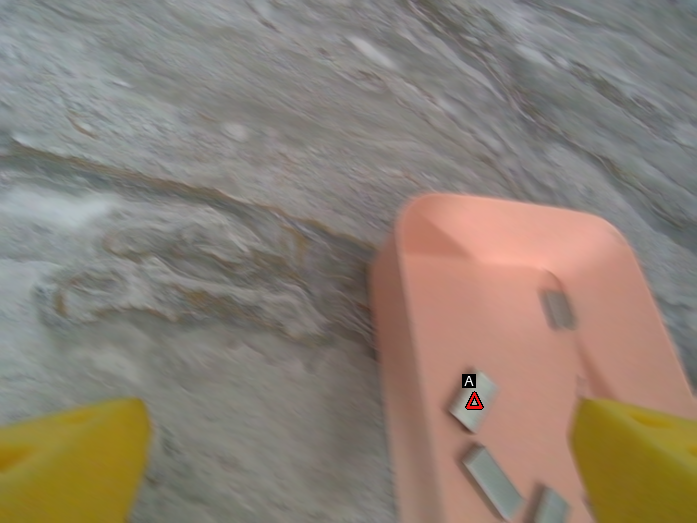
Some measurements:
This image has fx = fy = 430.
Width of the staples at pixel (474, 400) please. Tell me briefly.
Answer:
1.4 cm
